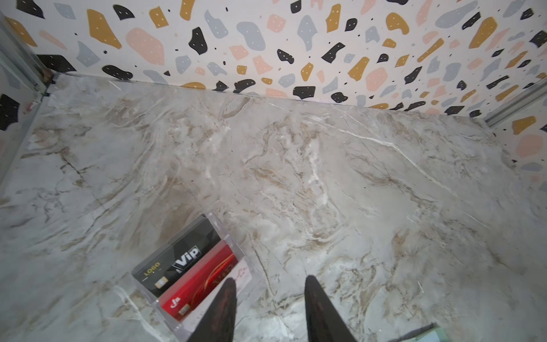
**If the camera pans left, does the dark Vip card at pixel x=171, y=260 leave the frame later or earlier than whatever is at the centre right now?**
Later.

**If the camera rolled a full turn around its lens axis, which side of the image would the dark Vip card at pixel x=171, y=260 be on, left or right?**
Left.

